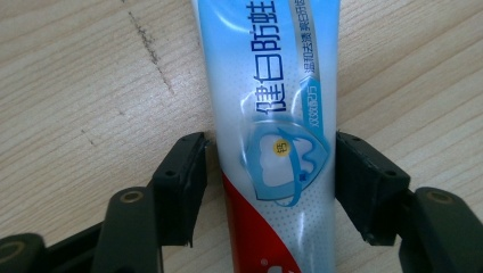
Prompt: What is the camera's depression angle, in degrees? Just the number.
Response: 83

